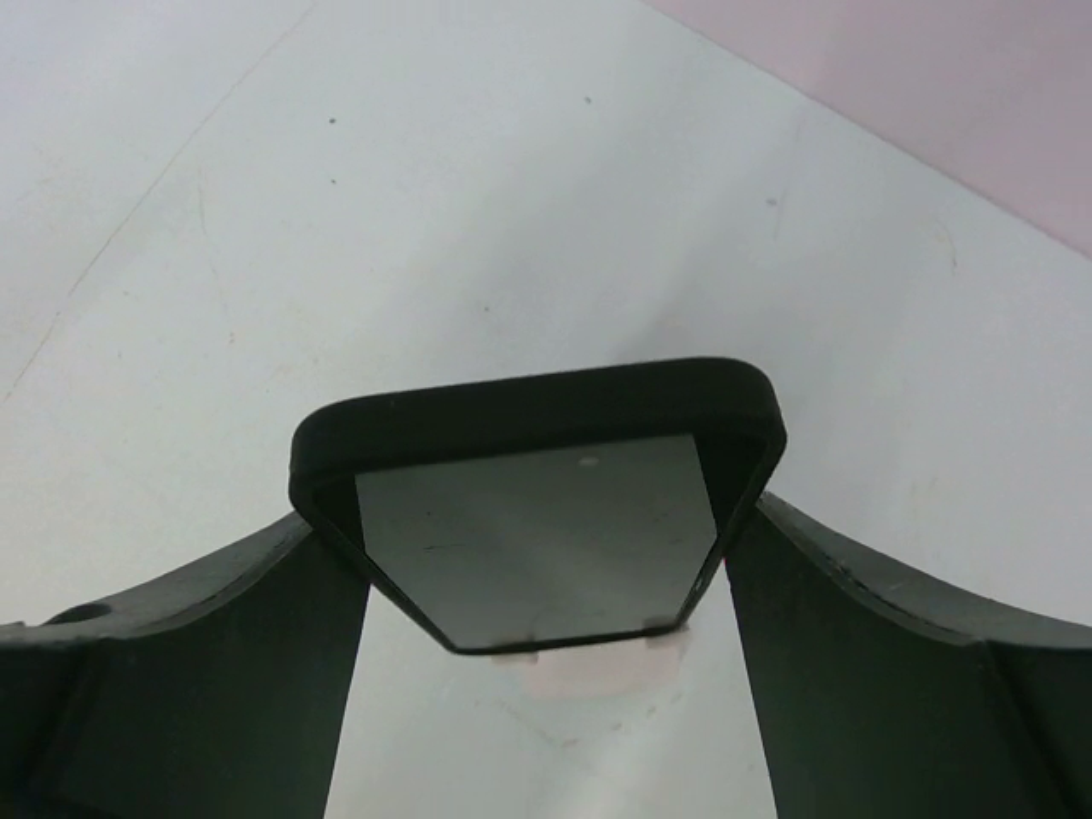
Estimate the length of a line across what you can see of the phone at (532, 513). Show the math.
Real size: about 7.2 cm
Endpoints: (328, 538), (764, 486)
Size in the image = sqrt((764 - 328)^2 + (538 - 486)^2) = 439 px
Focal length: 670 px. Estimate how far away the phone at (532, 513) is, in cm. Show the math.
Distance = focal length * real size / size in the image = 670 * 7.2 / 439 = 11.0 cm
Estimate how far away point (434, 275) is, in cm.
30.2
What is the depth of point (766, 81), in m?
0.321
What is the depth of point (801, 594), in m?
0.098
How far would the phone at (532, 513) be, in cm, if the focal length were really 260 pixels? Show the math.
Distance = focal length * real size / size in the image = 260 * 7.2 / 439 = 4.3 cm
